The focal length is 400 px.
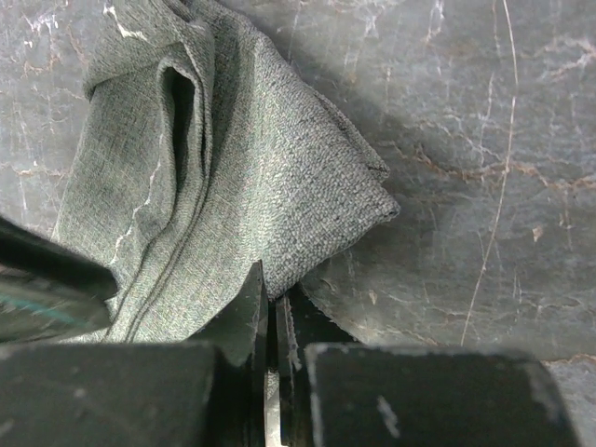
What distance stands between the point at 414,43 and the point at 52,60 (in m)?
0.21

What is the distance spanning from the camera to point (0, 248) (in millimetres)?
136

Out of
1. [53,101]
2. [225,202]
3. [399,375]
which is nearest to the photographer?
[399,375]

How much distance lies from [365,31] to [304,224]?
0.07m

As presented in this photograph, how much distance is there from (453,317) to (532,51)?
84 mm

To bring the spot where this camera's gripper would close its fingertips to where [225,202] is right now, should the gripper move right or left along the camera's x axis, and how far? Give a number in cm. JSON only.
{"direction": "left", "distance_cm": 2.3}

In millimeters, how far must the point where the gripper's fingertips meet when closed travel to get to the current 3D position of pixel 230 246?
36

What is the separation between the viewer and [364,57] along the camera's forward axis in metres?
0.14

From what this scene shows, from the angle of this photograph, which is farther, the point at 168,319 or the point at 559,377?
the point at 168,319

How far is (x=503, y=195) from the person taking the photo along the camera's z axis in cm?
12.6

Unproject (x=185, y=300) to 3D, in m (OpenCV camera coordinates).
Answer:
(-0.054, 0.037, 0.192)

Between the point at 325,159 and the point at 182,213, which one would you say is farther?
the point at 182,213

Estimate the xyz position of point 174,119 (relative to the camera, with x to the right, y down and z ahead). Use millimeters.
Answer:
(-56, -47, 181)

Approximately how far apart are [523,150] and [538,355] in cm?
6.3

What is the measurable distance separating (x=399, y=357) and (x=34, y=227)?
30.6 cm

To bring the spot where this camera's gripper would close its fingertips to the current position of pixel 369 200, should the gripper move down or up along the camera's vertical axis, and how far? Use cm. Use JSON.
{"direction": "up", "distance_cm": 2.4}

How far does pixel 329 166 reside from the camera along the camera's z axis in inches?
5.22

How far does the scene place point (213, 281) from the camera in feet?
0.60

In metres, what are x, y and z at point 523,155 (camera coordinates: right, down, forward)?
(0.066, -0.020, 0.121)

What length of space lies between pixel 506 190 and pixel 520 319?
0.04 metres

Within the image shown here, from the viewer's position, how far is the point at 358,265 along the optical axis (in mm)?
153

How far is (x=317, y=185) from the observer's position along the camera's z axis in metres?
0.13

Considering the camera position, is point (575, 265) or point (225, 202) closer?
point (575, 265)

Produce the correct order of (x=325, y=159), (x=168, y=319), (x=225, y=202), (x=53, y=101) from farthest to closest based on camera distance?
(x=53, y=101) > (x=168, y=319) > (x=225, y=202) > (x=325, y=159)

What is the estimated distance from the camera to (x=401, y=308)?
147 mm

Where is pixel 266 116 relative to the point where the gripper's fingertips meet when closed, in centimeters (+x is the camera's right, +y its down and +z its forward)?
(-0.3, -5.7, 0.1)

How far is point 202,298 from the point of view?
188mm
